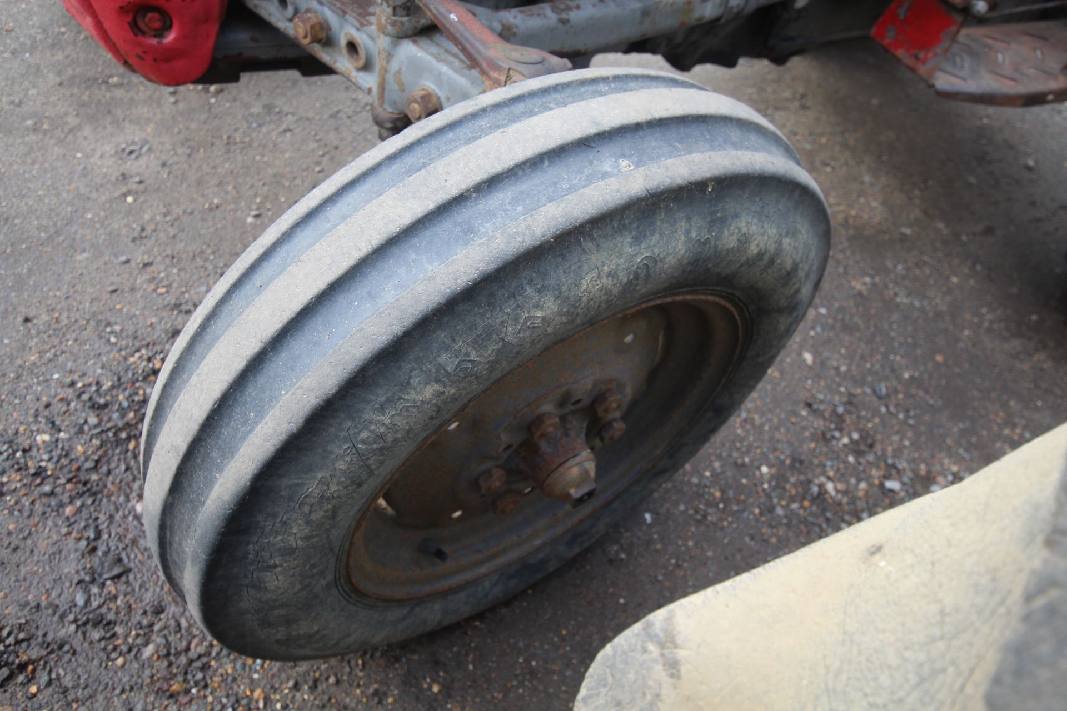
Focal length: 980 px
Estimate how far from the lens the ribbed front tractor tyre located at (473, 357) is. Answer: Depth: 74.6 cm.
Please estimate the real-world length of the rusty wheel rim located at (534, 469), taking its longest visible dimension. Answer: My estimate is 49.6 cm.
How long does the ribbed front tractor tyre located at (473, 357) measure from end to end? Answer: Around 60.7 cm, longest side.
